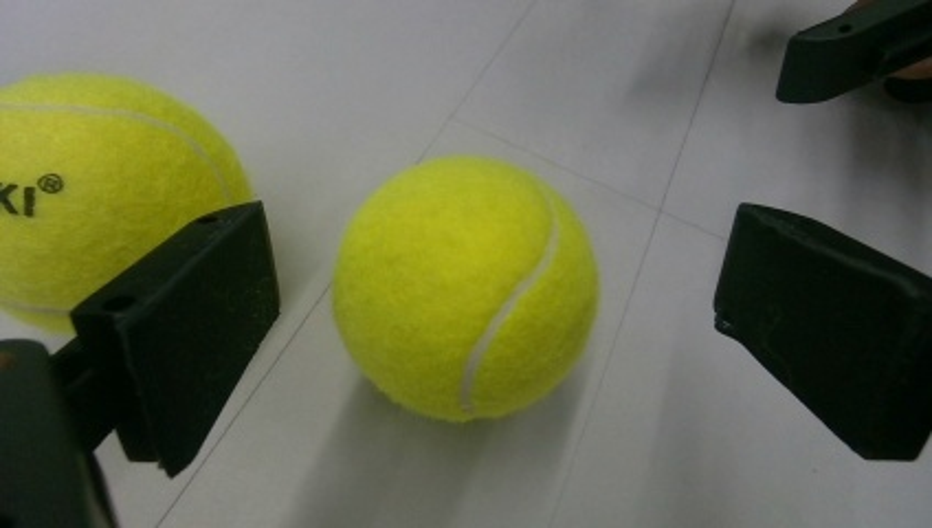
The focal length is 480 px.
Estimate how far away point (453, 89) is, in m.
0.207
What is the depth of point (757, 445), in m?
0.146
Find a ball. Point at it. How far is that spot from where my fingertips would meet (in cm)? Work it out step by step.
Where the fingertips would meet: at (486, 243), depth ≈ 10.8 cm
Ball: at (467, 289), depth ≈ 9.4 cm
Ahead = object depth − fingertip depth = 9.4 − 10.8 = -1.4 cm
Right of the fingertips ≈ -0.4 cm
Down from the fingertips ≈ 1.0 cm
Distance = √(ahead² + right² + down²) = √((-1.4)² + (-0.4)² + 1.0²) = 1.8 cm
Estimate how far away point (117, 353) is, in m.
0.058
